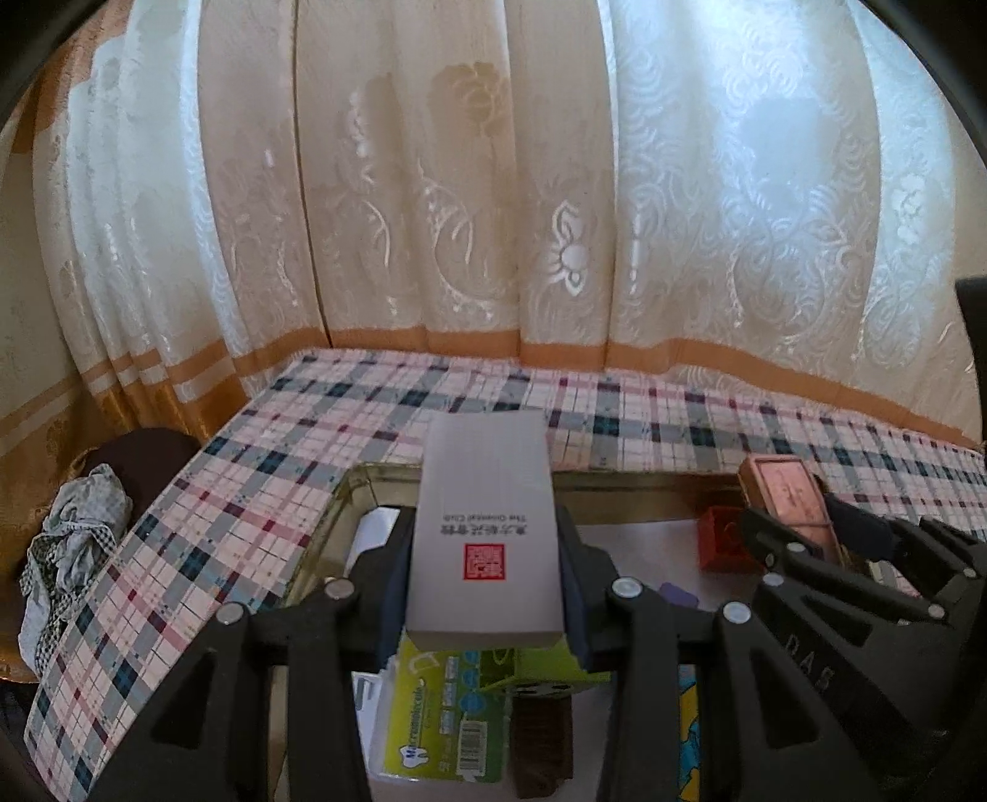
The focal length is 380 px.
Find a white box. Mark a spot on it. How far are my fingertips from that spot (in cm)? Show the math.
Where the fingertips would meet: at (482, 520), depth ~ 13.1 cm
White box: at (485, 530), depth ~ 10.1 cm
Ahead = object depth - fingertip depth = 10.1 - 13.1 = -3.0 cm
Right of the fingertips ~ 0.1 cm
Down from the fingertips ~ -0.5 cm
Straight-line distance = sqrt(ahead**2 + right**2 + down**2) = sqrt((-3.0)**2 + 0.1**2 + (-0.5)**2) = 3.0 cm
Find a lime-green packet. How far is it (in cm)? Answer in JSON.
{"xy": [438, 733], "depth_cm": 10.3}
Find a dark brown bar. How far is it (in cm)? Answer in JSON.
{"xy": [544, 739], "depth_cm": 10.8}
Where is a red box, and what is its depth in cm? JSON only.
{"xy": [725, 543], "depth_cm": 16.3}
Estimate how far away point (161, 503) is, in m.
0.233
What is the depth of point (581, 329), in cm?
33.1
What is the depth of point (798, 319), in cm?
25.7
